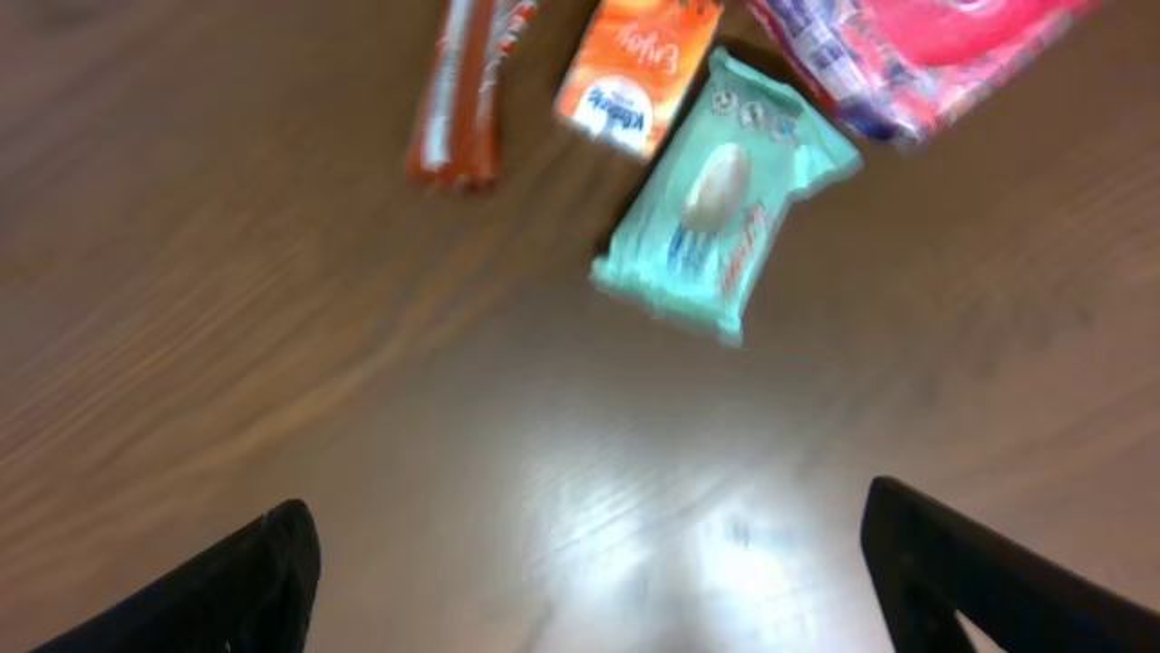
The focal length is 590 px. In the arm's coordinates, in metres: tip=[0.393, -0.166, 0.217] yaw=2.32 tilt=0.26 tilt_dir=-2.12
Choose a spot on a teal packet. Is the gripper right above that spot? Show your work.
Teal packet: at (758, 153)
Going straight down, the gripper lands at: (607, 314)
Error right in the image ≈ 0.066 m
Error up in the image ≈ 0.082 m
Image right, in the arm's axes = (cos(yaw), sin(yaw)) = (cos(2.32), sin(2.32)) = (-0.681, 0.732)
Image up, in the arm's axes = (-sin(yaw), cos(yaw)) = (-0.732, -0.681)
Move = error right * image right + error up * image up = 0.066 * (-0.681, 0.732) + 0.082 * (-0.732, -0.681) = (-0.105, -0.008) m
Target = tip + move = (0.393, -0.166) + (-0.105, -0.008) = (0.288, -0.174) m
Distance to move = sqrt((-0.105)^2 + (-0.008)^2) = 0.105 m
Lined up (within 0.02 m)? 0.105 >= 0.02, so no
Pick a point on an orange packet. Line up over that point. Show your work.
Orange packet: at (649, 35)
Going straight down, the gripper lands at: (607, 314)
Error right in the image ≈ 0.018 m
Error up in the image ≈ 0.132 m
Image right, in the arm's axes = (cos(yaw), sin(yaw)) = (cos(2.32), sin(2.32)) = (-0.681, 0.732)
Image up, in the arm's axes = (-sin(yaw), cos(yaw)) = (-0.732, -0.681)
Move = error right * image right + error up * image up = 0.018 * (-0.681, 0.732) + 0.132 * (-0.732, -0.681) = (-0.109, -0.077) m
Target = tip + move = (0.393, -0.166) + (-0.109, -0.077) = (0.284, -0.243) m
Distance to move = sqrt((-0.109)^2 + (-0.077)^2) = 0.133 m
Lined up before the move (within 0.02 m)? 0.133 >= 0.02, so no
